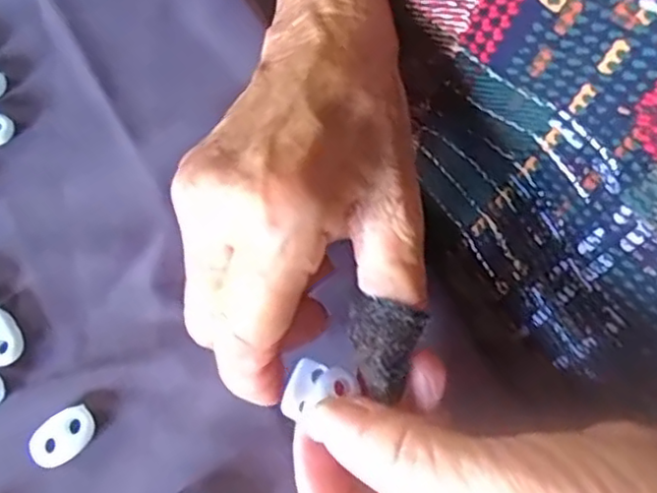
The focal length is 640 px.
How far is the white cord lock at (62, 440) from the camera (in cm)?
22.7
